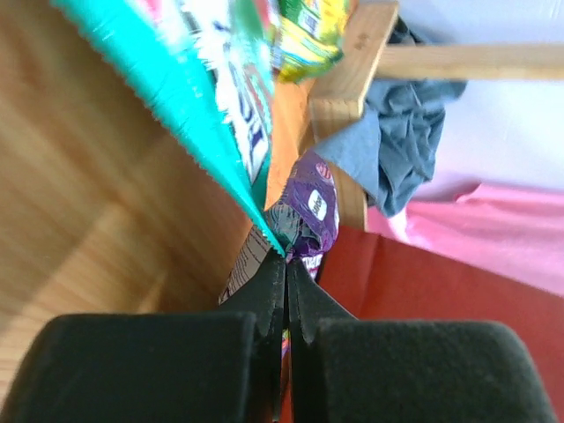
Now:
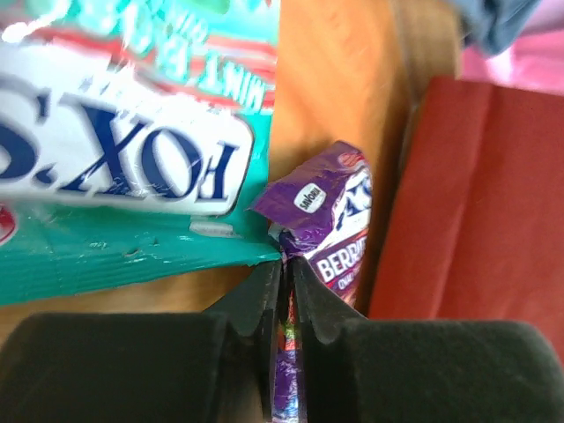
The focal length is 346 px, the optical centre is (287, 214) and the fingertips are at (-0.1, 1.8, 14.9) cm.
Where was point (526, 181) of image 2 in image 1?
[400, 309]
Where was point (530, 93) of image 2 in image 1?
[403, 245]
